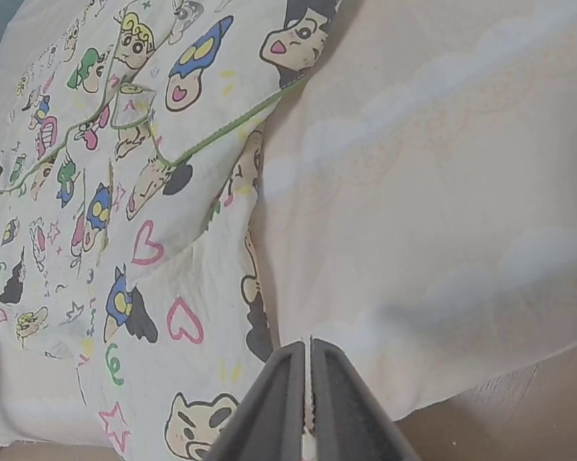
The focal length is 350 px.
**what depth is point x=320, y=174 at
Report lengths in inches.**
5.8 in

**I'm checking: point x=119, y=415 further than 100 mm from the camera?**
Yes

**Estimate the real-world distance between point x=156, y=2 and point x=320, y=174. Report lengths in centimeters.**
22.2 cm

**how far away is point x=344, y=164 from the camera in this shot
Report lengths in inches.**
5.6 in

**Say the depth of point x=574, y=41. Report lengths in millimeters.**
93 mm

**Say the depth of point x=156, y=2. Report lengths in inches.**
9.3 in

